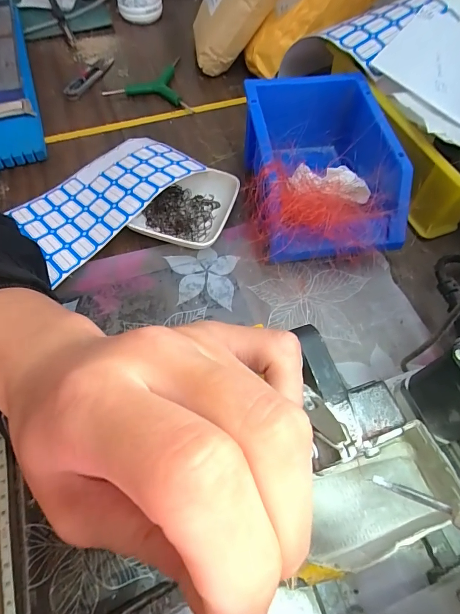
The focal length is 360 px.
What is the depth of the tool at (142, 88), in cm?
46.3
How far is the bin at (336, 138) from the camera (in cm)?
34.5
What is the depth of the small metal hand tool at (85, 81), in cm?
47.7
